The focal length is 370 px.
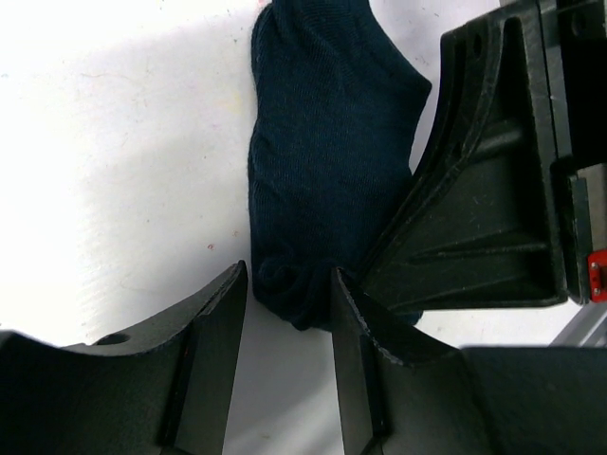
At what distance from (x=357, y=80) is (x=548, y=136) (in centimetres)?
9.7

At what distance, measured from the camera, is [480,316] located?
0.214 m

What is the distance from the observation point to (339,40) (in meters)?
0.173

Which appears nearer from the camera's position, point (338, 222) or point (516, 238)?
point (516, 238)

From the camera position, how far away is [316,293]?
0.151 m

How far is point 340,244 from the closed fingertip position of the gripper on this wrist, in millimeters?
30

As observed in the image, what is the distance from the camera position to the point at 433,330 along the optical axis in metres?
0.198

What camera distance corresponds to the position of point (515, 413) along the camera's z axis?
3.0cm

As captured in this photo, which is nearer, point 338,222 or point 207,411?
point 207,411

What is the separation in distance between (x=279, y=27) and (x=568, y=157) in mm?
124

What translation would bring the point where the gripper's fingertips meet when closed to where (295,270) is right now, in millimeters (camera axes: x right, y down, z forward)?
(3, -1, 3)

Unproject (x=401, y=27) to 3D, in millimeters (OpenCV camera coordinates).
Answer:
(56, -115, 208)

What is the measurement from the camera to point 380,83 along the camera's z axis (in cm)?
18.6

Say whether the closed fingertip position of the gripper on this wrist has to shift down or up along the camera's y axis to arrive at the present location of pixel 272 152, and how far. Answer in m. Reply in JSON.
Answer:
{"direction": "up", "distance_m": 0.051}

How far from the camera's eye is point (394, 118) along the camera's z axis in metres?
0.189

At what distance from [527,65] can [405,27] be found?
12.8 centimetres

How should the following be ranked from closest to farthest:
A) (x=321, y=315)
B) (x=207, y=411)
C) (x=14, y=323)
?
(x=207, y=411)
(x=14, y=323)
(x=321, y=315)

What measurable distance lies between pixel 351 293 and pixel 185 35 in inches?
5.01

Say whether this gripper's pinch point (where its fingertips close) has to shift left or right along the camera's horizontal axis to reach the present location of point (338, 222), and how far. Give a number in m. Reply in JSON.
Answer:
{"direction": "right", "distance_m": 0.022}

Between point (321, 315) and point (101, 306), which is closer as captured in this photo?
point (101, 306)

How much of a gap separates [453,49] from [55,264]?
16.5 centimetres

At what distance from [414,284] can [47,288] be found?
0.441 feet

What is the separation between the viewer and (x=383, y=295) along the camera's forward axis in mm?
152

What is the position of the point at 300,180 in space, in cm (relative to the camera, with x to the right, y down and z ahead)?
(-0.1, -2.2, 16.2)

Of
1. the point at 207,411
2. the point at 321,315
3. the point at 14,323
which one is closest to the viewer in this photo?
the point at 207,411

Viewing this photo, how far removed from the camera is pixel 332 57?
0.173 m

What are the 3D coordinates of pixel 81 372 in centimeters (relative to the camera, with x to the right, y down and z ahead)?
(-2.7, 1.7, 4.5)
